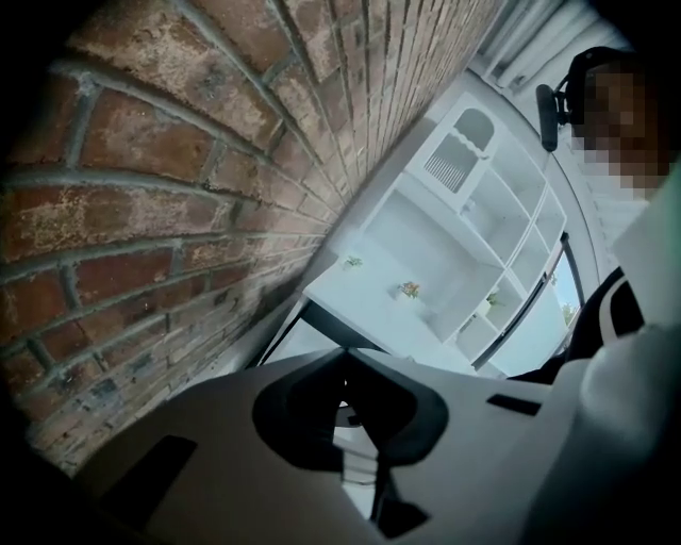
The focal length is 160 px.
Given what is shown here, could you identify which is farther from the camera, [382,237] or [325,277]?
[382,237]

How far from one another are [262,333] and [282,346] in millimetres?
439

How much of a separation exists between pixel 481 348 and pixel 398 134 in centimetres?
123.7

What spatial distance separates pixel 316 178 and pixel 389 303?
0.621m

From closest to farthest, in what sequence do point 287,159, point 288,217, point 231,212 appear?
point 231,212 < point 287,159 < point 288,217

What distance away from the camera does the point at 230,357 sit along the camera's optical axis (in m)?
0.479

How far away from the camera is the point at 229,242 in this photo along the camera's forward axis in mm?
213

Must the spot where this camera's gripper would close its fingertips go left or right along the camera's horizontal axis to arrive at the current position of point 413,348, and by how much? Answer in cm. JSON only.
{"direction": "right", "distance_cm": 22.2}

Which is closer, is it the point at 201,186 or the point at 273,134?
the point at 201,186

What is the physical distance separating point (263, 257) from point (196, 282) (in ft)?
0.571

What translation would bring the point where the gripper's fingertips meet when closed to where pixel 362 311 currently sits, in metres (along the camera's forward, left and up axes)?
(0.364, -0.051, -0.063)

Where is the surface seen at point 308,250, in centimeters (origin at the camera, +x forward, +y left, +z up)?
(70.6, 15.5, 9.9)

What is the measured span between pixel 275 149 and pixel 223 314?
0.364m

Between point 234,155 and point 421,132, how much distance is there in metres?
1.166

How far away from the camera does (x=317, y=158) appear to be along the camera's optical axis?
0.270m

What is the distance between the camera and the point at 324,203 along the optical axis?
0.482m

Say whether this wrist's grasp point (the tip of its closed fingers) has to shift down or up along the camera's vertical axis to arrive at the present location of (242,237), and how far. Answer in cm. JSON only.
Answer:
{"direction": "up", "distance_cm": 11.1}

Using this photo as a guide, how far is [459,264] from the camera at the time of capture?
0.873m

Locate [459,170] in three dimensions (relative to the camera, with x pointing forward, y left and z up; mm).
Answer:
(541, -507, 446)

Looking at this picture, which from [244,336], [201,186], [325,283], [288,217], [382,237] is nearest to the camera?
[201,186]

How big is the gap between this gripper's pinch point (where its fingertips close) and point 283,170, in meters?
0.258

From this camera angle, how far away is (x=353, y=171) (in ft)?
1.657

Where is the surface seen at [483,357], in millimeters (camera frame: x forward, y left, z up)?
(964, -1140, -685)

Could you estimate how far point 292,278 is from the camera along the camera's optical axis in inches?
29.84

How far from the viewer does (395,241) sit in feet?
2.979

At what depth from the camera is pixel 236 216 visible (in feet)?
0.642

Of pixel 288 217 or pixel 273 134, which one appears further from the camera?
pixel 288 217
